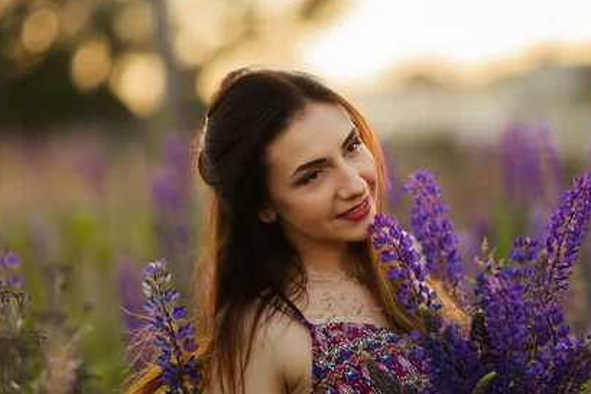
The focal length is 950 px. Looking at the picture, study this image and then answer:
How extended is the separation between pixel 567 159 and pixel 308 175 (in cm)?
777

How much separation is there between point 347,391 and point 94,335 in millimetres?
2813

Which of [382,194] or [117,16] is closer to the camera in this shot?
[382,194]

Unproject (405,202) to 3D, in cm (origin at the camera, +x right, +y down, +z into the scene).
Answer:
(56, 3, 483)

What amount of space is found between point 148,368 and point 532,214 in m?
2.15

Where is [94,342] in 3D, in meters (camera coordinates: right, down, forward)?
(-0.96, 0.70, 4.62)

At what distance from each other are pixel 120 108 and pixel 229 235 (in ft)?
74.3

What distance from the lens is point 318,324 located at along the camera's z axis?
226cm

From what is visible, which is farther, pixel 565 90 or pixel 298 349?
pixel 565 90

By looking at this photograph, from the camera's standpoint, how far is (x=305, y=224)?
7.66 feet

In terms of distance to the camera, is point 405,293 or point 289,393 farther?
point 289,393

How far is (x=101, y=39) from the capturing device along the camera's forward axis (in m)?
24.1

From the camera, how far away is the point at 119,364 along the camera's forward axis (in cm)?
384

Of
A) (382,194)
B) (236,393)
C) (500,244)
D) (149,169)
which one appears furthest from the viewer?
(149,169)

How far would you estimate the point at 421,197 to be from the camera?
2015mm

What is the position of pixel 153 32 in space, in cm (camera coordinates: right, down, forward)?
(-149, -173, 1006)

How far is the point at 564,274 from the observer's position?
1.78 m

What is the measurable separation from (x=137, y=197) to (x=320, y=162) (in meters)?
6.82

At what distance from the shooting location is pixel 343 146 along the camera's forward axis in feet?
7.63

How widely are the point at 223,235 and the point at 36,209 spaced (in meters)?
6.00

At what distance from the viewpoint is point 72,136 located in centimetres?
1525

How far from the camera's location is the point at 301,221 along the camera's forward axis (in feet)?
7.66

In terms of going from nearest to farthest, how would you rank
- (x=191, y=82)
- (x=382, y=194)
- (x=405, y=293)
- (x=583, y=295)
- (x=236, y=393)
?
(x=405, y=293), (x=236, y=393), (x=382, y=194), (x=583, y=295), (x=191, y=82)
